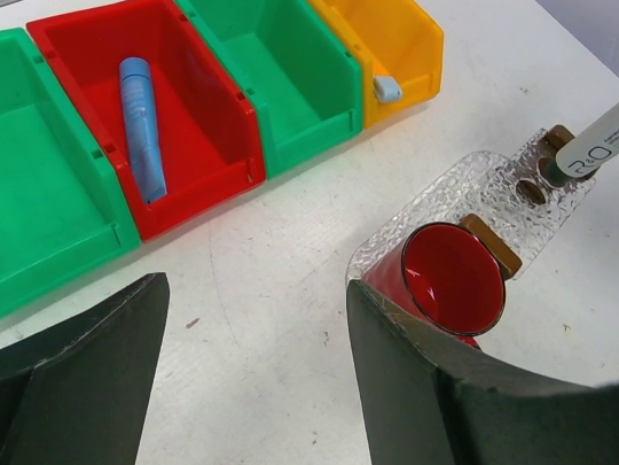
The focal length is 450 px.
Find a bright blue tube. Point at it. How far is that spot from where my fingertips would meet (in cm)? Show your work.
Where the fingertips would meet: at (255, 288), depth ≈ 14.9 cm
Bright blue tube: at (136, 84), depth ≈ 39.2 cm
Ahead = object depth − fingertip depth = 39.2 − 14.9 = 24.3 cm
Right of the fingertips ≈ -11.2 cm
Down from the fingertips ≈ -14.9 cm
Distance = √(ahead² + right² + down²) = √(24.3² + (-11.2)² + (-14.9)²) = 30.6 cm
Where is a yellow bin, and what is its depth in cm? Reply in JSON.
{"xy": [393, 38], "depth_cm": 50.0}
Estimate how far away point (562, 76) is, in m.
0.620
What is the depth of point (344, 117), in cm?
42.7
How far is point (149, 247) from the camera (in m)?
0.376
